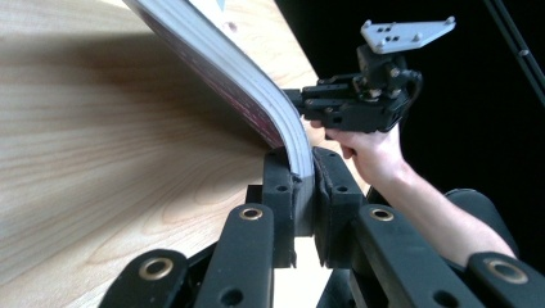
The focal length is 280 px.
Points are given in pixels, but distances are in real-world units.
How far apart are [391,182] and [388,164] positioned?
0.022 m

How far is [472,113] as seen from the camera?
2.902 ft

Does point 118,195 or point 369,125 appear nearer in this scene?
point 118,195

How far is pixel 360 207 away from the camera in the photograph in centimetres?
7.6

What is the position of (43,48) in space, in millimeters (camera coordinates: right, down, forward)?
(-135, -63, 163)

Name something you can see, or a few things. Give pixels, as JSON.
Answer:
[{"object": "magazine", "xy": [224, 57]}]

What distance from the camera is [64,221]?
136mm

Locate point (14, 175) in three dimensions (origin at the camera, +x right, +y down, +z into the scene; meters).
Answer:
(-0.120, 0.010, 0.129)

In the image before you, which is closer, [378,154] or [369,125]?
[369,125]

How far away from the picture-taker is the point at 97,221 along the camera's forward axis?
0.484ft

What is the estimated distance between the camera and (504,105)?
839 millimetres

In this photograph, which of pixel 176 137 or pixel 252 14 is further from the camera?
pixel 252 14

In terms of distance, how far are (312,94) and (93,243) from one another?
0.227m

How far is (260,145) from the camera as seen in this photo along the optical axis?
0.969 ft

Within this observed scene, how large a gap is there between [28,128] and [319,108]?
209 millimetres

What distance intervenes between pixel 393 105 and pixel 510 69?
0.833 m

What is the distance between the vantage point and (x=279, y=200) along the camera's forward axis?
7.8 centimetres

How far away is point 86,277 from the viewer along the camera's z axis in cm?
13.4
